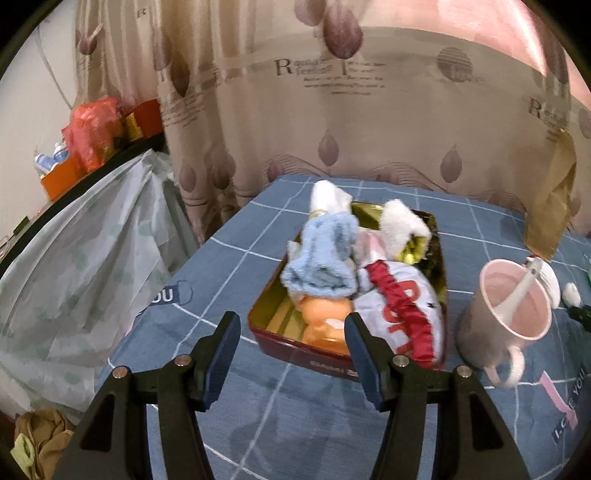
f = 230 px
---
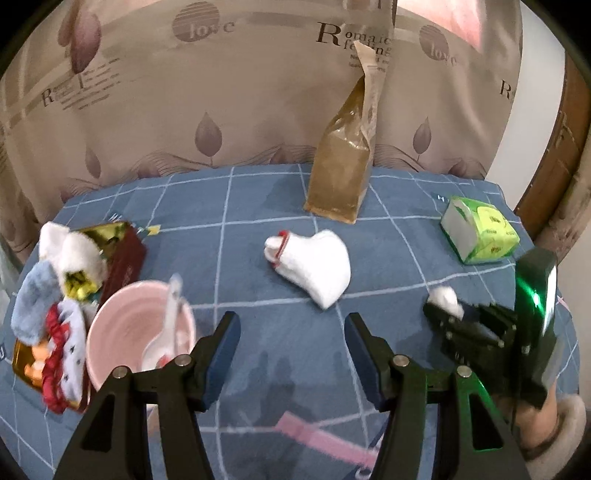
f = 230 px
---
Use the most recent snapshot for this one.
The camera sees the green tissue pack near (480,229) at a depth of 0.237 metres.
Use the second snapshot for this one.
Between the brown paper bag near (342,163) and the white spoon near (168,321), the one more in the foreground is the white spoon.
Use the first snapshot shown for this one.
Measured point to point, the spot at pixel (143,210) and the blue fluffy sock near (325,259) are 0.629 metres apart.
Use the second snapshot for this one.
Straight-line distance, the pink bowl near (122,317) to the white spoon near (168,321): 0.050 metres.
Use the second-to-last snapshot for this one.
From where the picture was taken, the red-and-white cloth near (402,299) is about 0.175 metres away.
